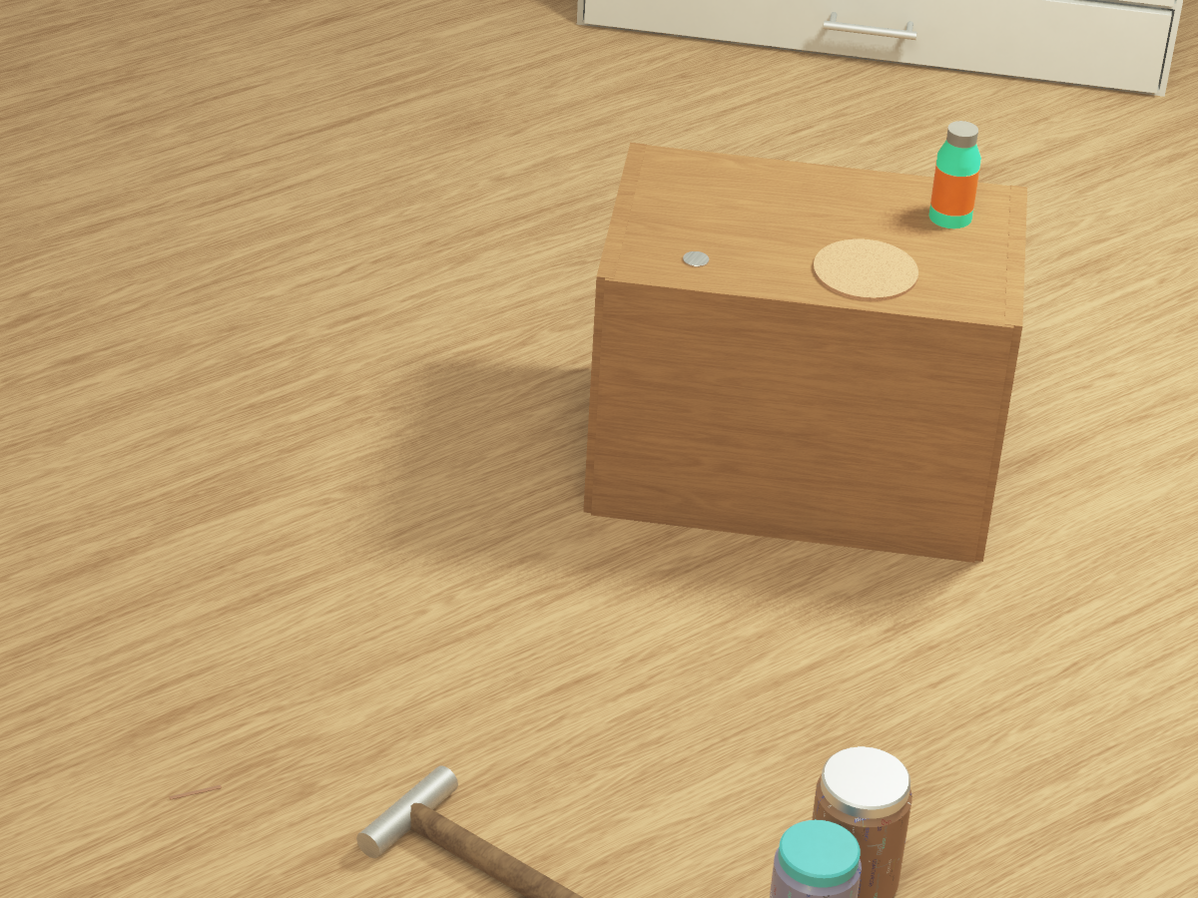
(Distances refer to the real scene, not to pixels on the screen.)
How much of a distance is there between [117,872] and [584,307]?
0.984m

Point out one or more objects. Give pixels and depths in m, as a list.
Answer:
- bottle [955, 177]: 2.792 m

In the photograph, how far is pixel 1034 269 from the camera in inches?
130.13

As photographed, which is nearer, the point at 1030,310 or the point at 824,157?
the point at 1030,310

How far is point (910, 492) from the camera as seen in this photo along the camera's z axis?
2.830 metres

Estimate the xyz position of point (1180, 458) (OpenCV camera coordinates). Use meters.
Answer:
(0.622, 0.010, 3.028)

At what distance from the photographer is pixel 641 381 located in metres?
2.793

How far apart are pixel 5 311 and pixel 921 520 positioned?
1.051 metres

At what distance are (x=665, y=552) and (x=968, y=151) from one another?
50.2 cm

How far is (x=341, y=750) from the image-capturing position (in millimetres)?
2612

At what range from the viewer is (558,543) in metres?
2.866

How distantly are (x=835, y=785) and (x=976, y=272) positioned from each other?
0.600m

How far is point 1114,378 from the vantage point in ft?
10.299

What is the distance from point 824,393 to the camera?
2772 millimetres

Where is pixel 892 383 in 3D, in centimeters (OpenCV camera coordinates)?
(28.5, -6.4, 275.3)

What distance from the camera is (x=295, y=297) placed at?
318.9 centimetres

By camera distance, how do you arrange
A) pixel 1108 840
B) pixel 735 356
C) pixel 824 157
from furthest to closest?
pixel 824 157 → pixel 735 356 → pixel 1108 840

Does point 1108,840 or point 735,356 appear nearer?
point 1108,840
